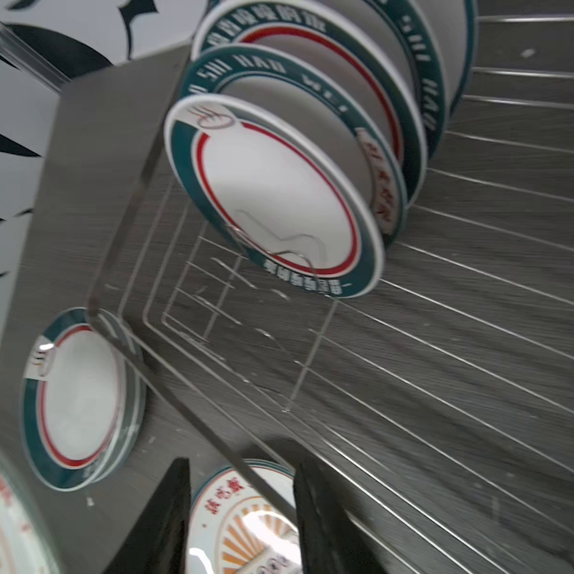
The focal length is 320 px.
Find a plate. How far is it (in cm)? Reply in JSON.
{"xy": [266, 186], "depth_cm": 23.0}
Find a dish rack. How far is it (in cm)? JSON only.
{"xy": [502, 397], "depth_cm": 23.2}
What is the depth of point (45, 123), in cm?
67.3
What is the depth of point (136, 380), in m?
0.367
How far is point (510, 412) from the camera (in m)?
0.228
